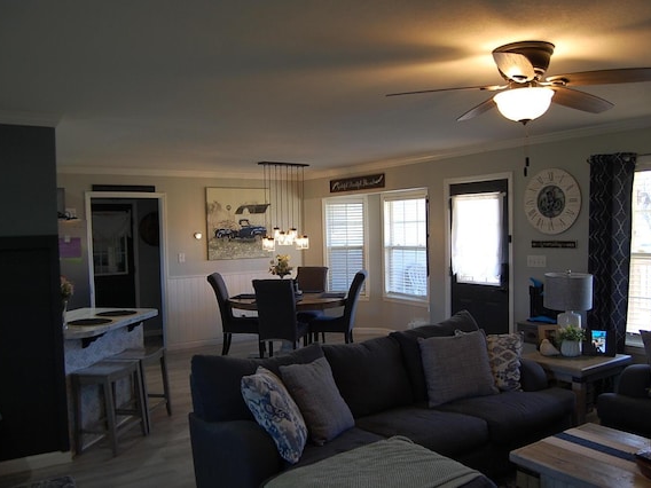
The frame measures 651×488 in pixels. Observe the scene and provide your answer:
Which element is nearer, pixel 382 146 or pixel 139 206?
pixel 382 146

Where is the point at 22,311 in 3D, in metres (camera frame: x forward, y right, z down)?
(3.53, -2.03, 0.45)

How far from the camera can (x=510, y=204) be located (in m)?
5.49

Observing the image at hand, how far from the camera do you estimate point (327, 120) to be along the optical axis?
13.5ft

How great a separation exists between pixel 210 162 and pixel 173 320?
88.0 inches

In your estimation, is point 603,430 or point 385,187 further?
point 385,187

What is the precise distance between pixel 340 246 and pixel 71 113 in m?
4.78

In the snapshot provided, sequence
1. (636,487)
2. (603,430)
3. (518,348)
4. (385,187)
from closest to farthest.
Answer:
(636,487)
(603,430)
(518,348)
(385,187)

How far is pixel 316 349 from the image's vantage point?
10.3 feet

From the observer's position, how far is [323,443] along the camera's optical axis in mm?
2684

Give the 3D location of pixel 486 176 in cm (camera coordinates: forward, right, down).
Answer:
(571, 171, -71)

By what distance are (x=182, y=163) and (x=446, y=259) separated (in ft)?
11.0

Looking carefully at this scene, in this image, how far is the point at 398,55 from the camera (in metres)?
2.55

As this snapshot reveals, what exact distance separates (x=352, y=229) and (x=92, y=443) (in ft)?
15.6

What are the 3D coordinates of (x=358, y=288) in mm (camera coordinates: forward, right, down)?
(6076, 370, 502)

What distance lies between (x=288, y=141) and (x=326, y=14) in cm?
306

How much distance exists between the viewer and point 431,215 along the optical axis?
6.46m

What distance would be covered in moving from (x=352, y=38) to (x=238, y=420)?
188 cm

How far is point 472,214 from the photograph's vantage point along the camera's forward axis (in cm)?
596

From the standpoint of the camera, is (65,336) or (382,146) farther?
(382,146)

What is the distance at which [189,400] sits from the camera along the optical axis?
4.94m

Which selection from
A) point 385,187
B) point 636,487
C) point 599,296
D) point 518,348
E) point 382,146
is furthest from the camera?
point 385,187

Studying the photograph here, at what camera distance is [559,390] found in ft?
11.9
